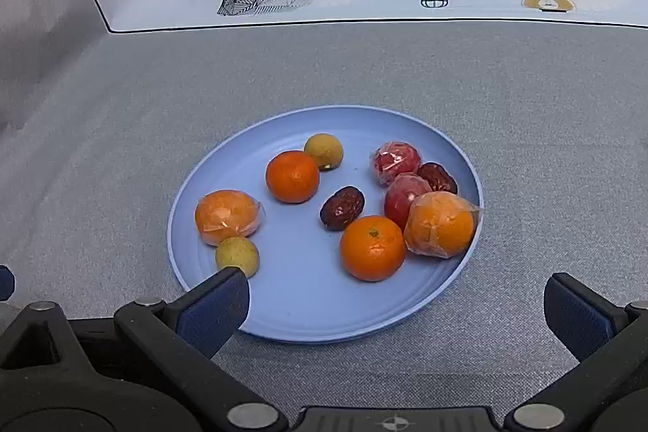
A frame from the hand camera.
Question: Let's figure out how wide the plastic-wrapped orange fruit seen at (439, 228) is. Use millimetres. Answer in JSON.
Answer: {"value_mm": 38}

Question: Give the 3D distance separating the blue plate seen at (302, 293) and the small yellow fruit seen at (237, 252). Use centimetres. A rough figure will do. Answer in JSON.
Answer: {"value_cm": 5}

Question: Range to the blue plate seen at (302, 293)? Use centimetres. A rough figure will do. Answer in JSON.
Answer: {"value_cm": 28}

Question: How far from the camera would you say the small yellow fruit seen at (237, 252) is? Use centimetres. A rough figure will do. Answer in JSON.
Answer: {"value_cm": 27}

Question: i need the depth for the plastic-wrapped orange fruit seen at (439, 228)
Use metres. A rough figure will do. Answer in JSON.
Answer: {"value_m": 0.26}

